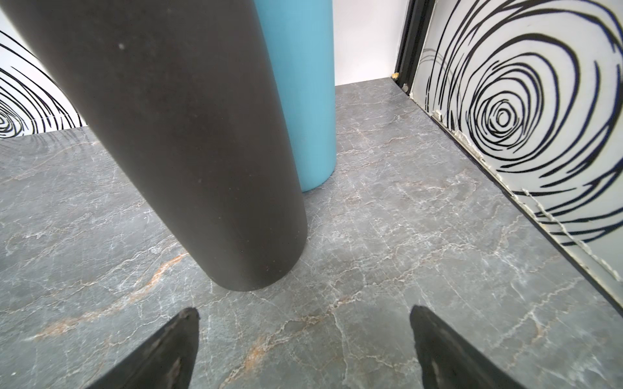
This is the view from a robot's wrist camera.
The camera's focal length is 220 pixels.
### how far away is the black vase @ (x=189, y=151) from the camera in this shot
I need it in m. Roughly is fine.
around 0.09 metres

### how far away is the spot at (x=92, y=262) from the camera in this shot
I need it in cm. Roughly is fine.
around 21 centimetres

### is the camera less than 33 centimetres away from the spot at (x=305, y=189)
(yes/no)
yes

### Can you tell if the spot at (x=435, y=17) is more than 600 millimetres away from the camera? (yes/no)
no

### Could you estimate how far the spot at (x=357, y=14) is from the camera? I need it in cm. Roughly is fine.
around 37 centimetres

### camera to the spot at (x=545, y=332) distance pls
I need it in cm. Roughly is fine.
around 15 centimetres

